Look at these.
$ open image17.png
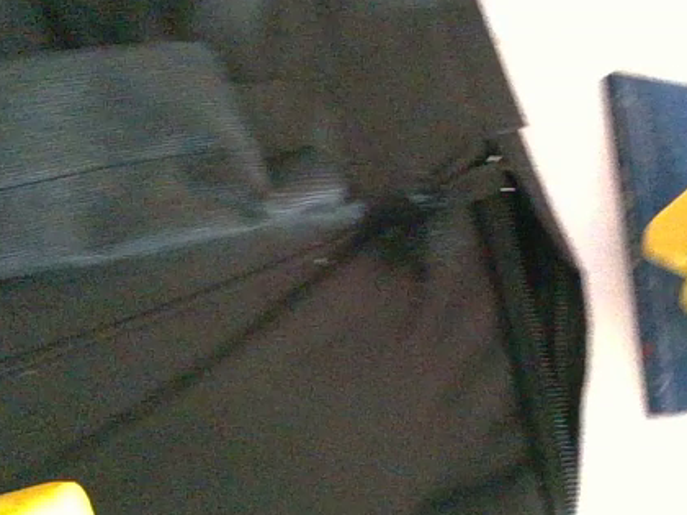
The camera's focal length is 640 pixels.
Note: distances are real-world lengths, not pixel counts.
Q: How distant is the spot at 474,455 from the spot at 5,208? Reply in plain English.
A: Measured in 3D, the distance from the spot at 5,208 to the spot at 474,455 is 5.5 inches.
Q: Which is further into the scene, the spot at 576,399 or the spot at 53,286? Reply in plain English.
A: For the spot at 576,399 versus the spot at 53,286, the deeper object is the spot at 576,399.
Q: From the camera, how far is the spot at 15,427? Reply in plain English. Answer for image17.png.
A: From the look of it, the spot at 15,427 is 5.7 inches from the camera.
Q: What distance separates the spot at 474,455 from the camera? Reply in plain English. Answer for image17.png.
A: The range from the camera to the spot at 474,455 is 7.5 inches.
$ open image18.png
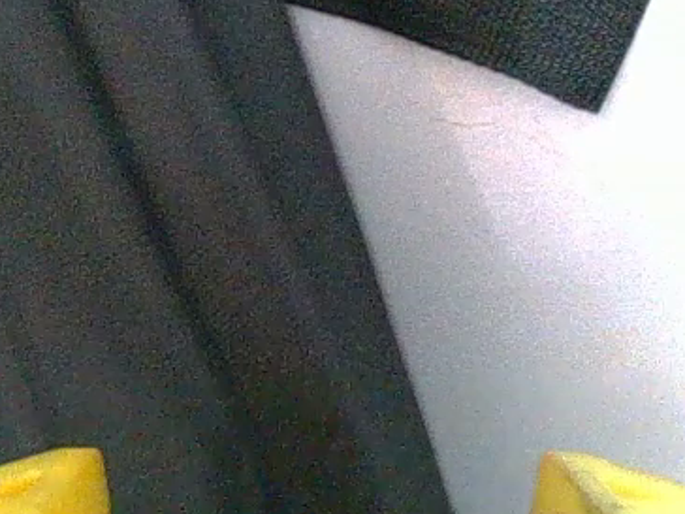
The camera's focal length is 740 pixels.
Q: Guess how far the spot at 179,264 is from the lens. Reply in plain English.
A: From the lens, the spot at 179,264 is about 5.5 inches away.
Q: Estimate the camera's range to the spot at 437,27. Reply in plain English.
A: From where the picture was taken, the spot at 437,27 is about 5.6 inches away.
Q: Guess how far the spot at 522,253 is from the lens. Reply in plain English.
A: In camera coordinates, the spot at 522,253 has a depth of 5.6 inches.
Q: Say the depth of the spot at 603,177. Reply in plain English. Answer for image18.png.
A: The spot at 603,177 lies at roughly 5.3 inches from the camera.
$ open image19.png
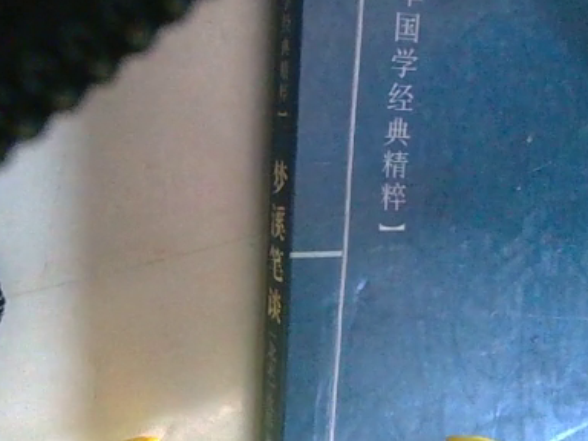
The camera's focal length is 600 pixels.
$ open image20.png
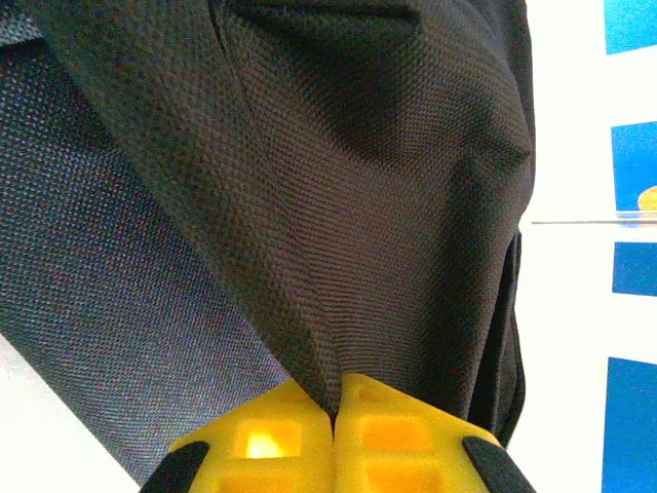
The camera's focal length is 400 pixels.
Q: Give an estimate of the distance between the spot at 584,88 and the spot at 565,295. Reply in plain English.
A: Measured in 3D, the distance from the spot at 584,88 to the spot at 565,295 is 15.9 inches.
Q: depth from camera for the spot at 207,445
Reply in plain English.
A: The distance between the lens and the spot at 207,445 is 2.5 inches.
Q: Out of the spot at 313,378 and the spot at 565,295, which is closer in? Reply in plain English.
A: Out of the spot at 313,378 and the spot at 565,295, closest to the camera is the spot at 313,378.
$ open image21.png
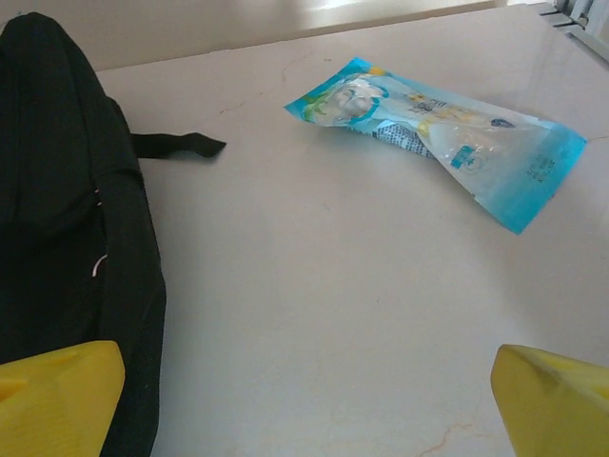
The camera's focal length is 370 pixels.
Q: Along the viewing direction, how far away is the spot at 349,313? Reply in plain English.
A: The depth of the spot at 349,313 is 6.9 inches.
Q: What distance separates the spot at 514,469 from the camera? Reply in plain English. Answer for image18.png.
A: The distance between the lens and the spot at 514,469 is 5.8 inches.
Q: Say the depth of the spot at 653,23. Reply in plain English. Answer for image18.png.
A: The depth at the spot at 653,23 is 5.1 inches.
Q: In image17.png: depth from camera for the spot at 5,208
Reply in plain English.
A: The distance between the lens and the spot at 5,208 is 5.4 inches.
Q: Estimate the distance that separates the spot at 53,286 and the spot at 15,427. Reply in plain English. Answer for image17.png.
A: A string stretched from the spot at 53,286 to the spot at 15,427 would measure 1.2 inches.
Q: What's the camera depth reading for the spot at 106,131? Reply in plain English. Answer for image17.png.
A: The spot at 106,131 has a depth from the camera of 5.6 inches.
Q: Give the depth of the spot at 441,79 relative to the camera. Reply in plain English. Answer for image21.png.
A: The spot at 441,79 sits 11.7 inches from the camera.
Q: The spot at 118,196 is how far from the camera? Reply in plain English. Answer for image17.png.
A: The distance between the camera and the spot at 118,196 comes out to 5.6 inches.
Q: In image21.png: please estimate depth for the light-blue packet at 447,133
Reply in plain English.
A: In camera coordinates, the light-blue packet at 447,133 has a depth of 8.7 inches.
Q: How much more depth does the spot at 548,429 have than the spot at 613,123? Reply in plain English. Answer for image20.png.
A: The depth of the spot at 548,429 exceeds that of the spot at 613,123 by 6.1 inches.
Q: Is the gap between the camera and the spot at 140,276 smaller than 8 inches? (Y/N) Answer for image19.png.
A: Y
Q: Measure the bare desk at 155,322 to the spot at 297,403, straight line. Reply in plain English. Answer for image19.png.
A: Between the bare desk at 155,322 and the spot at 297,403, the distance is 1.1 inches.
